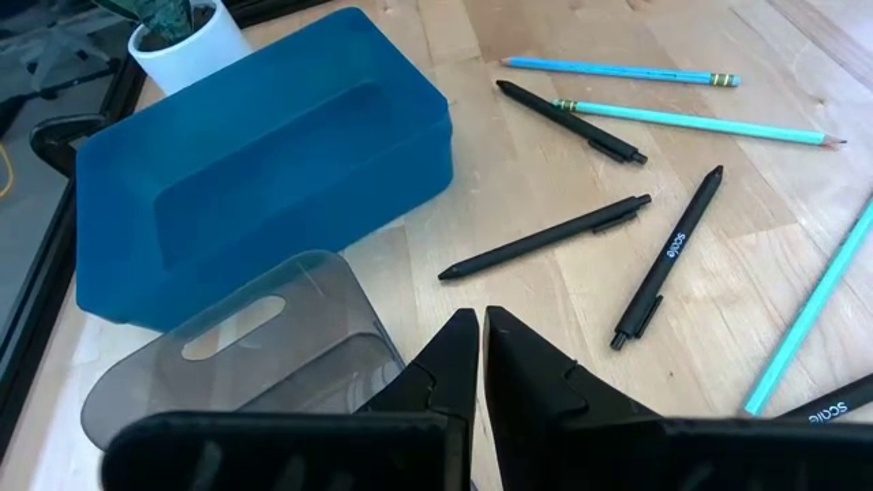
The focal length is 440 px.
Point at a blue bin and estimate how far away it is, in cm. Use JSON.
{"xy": [250, 175], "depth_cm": 38.6}
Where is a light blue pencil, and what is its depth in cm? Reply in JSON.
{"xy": [795, 334], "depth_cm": 22.3}
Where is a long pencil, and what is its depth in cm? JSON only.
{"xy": [617, 111], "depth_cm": 32.9}
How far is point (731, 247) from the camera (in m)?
0.26
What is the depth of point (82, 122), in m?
0.44
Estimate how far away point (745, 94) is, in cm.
31.8
